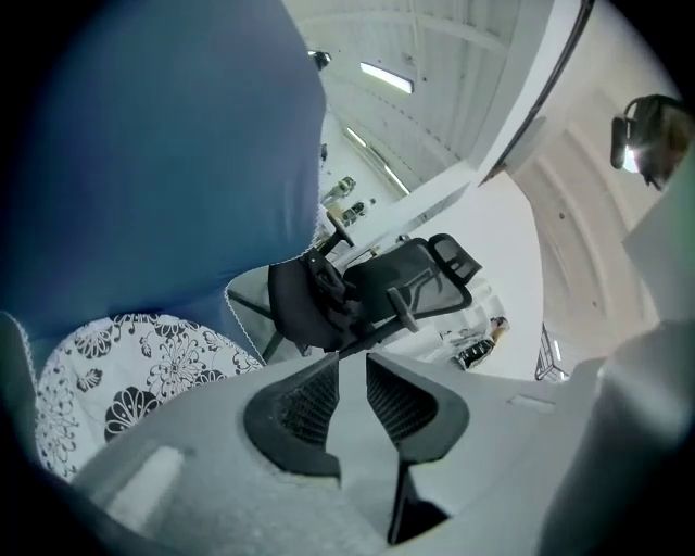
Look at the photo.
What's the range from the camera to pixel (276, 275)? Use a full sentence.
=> In this image, the depth of pixel (276, 275) is roughly 50.4cm.
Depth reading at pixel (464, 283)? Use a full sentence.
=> From the viewpoint of this photo, pixel (464, 283) is 66.4cm away.
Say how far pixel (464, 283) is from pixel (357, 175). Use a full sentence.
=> The Euclidean distance from pixel (464, 283) to pixel (357, 175) measures 489.6cm.
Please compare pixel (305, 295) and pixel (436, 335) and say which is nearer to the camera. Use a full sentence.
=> Depth-wise, of pixel (305, 295) and pixel (436, 335), the nearer is pixel (305, 295).
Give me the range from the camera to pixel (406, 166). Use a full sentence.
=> Measured from the camera, pixel (406, 166) is 351.9cm away.
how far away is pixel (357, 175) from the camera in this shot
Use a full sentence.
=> From the lens, pixel (357, 175) is about 449.0cm away.
